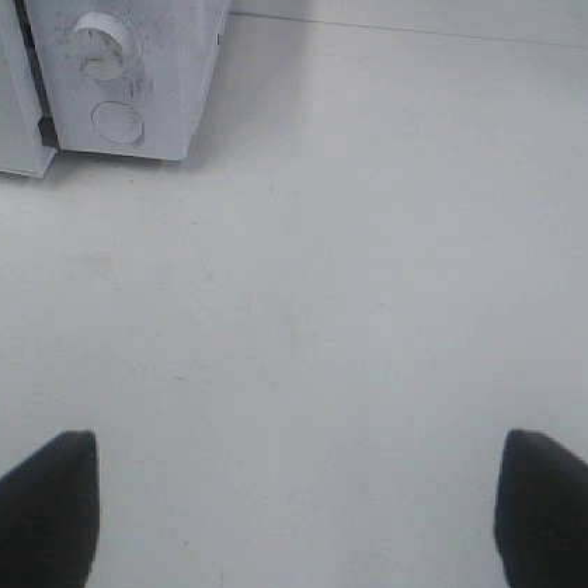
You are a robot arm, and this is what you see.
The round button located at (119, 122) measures 3.4 centimetres across.
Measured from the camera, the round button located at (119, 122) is 49.4 centimetres away.
